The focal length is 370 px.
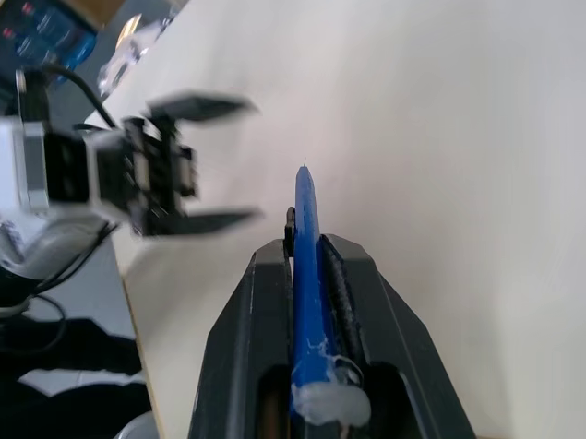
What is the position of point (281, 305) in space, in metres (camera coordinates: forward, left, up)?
(0.066, 0.002, -0.016)

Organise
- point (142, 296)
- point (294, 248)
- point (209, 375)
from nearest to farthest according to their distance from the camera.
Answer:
point (209, 375), point (294, 248), point (142, 296)

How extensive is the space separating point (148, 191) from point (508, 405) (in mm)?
221

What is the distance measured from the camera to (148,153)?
0.22 metres

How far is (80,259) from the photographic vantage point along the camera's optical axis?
30.7 centimetres

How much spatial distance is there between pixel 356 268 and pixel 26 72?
0.699 ft

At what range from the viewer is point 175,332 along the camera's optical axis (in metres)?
0.31

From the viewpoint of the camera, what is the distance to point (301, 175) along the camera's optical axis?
0.13 m

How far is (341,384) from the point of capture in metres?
0.06

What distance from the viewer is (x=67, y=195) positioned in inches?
7.81

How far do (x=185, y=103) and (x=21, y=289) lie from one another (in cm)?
21.8

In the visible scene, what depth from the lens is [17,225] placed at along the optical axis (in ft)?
0.74

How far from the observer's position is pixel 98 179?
211mm

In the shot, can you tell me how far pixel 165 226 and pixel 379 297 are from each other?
7.10 inches

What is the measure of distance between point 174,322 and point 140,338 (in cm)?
4.8

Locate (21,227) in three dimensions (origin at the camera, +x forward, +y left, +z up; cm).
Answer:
(23.0, 17.5, -0.5)

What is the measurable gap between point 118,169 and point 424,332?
202mm

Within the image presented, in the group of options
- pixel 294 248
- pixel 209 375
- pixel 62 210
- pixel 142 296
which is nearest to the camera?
pixel 209 375

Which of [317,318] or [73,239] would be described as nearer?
[317,318]

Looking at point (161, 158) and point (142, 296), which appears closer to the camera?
point (161, 158)

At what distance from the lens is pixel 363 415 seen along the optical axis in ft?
0.19

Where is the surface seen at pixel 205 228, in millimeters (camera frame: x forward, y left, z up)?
(225, 54, -5)

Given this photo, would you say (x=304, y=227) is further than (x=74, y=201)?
No
